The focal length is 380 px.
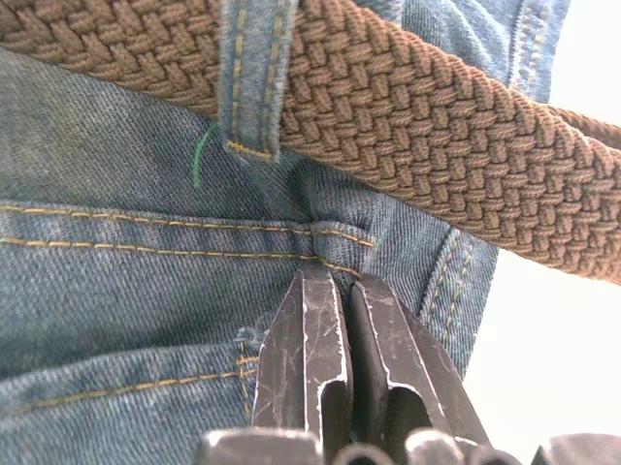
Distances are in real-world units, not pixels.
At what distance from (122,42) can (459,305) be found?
10.9 cm

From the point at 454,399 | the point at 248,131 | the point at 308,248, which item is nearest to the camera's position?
the point at 454,399

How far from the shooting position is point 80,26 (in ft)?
0.24

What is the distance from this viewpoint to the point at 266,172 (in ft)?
0.32

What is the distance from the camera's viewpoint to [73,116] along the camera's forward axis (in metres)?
0.09

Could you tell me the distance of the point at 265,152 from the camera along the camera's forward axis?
85 mm

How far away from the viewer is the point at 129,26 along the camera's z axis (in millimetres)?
72

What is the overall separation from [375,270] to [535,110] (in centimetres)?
5.1

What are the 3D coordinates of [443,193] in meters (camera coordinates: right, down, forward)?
(0.030, -0.009, 0.088)

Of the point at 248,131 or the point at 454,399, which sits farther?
the point at 248,131

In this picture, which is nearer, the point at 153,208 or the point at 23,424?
the point at 23,424

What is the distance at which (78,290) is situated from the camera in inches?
3.38

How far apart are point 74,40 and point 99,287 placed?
0.05 metres

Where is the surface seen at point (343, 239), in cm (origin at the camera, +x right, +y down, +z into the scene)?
(0.8, 0.2, 9.4)

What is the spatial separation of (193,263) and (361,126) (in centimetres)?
5.3

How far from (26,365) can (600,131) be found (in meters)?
0.15

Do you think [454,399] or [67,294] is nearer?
[454,399]

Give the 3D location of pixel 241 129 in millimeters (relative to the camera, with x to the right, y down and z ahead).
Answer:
(-15, -21, 81)

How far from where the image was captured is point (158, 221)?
0.312 feet

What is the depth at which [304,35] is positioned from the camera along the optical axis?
0.07 meters

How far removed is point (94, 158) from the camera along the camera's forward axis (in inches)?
3.58

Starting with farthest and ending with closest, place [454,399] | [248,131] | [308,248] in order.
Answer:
[308,248], [248,131], [454,399]

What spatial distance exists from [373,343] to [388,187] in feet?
0.12
